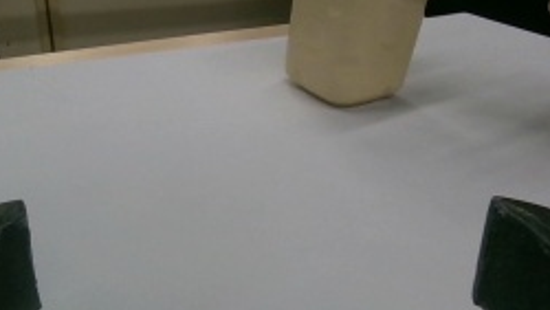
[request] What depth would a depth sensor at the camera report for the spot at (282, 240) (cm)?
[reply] 24.5
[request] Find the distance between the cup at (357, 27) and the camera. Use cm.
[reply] 35.8
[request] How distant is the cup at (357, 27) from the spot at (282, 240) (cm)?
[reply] 18.3
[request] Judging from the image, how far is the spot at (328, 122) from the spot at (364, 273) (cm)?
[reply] 16.3
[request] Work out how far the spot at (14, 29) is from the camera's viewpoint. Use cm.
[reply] 132.5
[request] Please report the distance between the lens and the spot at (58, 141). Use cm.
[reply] 30.0
